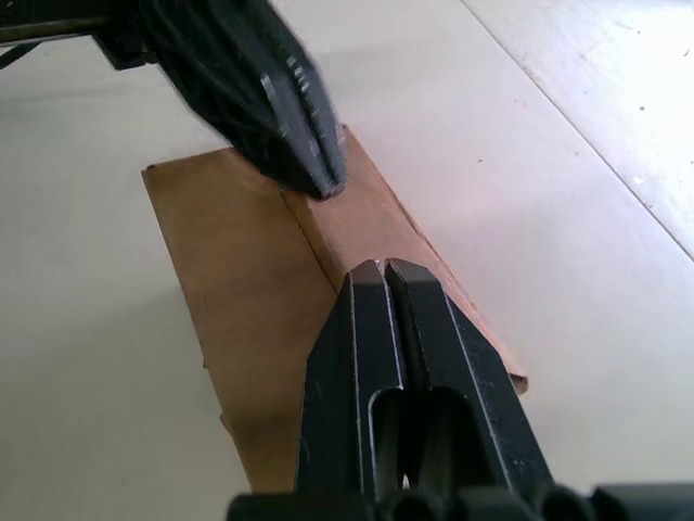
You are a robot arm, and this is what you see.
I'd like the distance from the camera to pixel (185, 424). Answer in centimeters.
13.1 centimeters.
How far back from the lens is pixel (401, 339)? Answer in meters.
The camera is 0.071 meters from pixel (401, 339).
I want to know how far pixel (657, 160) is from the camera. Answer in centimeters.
Its depth is about 22.0 centimeters.
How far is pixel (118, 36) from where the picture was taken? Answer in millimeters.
Pixel (118, 36) sits about 119 millimeters away.
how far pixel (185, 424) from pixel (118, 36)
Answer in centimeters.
approx 11.7 centimeters
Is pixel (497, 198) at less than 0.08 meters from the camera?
Nope
